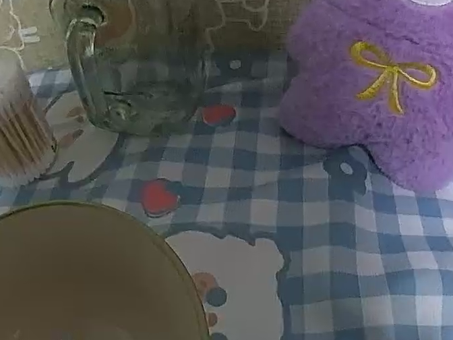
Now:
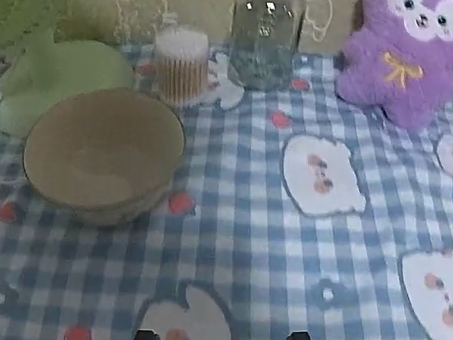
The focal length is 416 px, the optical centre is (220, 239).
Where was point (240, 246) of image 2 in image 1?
out of view
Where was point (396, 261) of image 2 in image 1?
out of view
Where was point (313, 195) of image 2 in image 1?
out of view
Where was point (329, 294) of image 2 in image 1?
out of view
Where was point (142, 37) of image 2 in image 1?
hidden
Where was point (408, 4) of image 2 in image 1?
out of view
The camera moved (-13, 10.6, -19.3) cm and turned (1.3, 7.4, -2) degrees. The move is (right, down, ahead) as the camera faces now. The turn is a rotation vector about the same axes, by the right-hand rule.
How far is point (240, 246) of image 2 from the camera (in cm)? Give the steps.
Same point in image 1: out of view, so can't triangulate
Depth ~ 33.9 cm
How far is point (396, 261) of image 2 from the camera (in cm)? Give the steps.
Same point in image 1: out of view, so can't triangulate
Depth ~ 33.6 cm
